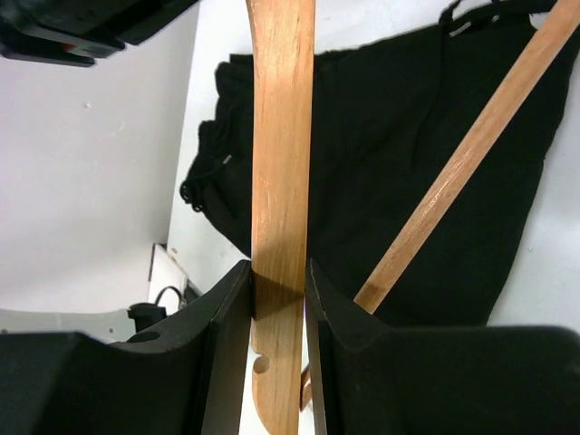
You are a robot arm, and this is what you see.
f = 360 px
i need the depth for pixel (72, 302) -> Somewhere near 76.2 cm.
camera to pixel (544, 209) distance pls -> It's about 22.8 cm away.
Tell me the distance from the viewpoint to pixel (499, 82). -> Close to 21.0 cm.
